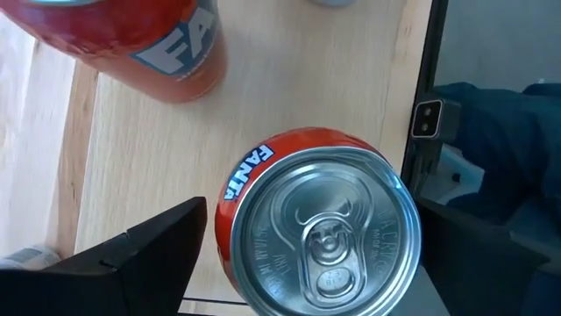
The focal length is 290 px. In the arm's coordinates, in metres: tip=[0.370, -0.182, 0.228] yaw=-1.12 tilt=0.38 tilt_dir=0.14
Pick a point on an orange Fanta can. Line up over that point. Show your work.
Orange Fanta can: pixel (320, 223)
Where the gripper would land: (308, 209)
Error right in the picture ≈ -0.002 m
Error up in the picture ≈ 0.001 m
Picture right, in the arm's axes = (cos(yaw), sin(yaw)) = (cos(-1.12), sin(-1.12)) = (0.436, -0.900)
Picture up, in the arm's axes = (-sin(yaw), cos(yaw)) = (0.900, 0.436)
Move = error right · picture right + error up · picture up = -0.002 · (0.436, -0.900) + 0.001 · (0.900, 0.436) = (0.000, 0.002) m
Goal = tip + move = (0.370, -0.182) + (0.000, 0.002) = (0.370, -0.180) m
Length of the move = √(0.000² + 0.002²) = 0.002 m
Lined up before the move (within 0.02 m)? 0.002 < 0.02, so yes
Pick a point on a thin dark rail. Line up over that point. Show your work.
Thin dark rail: pixel (429, 70)
Where the gripper would land: (308, 209)
Error right in the picture ≈ 0.211 m
Error up in the picture ≈ 0.139 m
Picture right, in the arm's axes = (cos(yaw), sin(yaw)) = (cos(-1.12), sin(-1.12)) = (0.436, -0.900)
Picture up, in the arm's axes = (-sin(yaw), cos(yaw)) = (0.900, 0.436)
Move = error right · picture right + error up · picture up = 0.211 · (0.436, -0.900) + 0.139 · (0.900, 0.436) = (0.217, -0.129) m
Goal = tip + move = (0.370, -0.182) + (0.217, -0.129) = (0.587, -0.311) m
Length of the move = √(0.217² + (-0.129)²) = 0.252 m
Lined up before the move (within 0.02 m)? 0.252 ≥ 0.02, so no
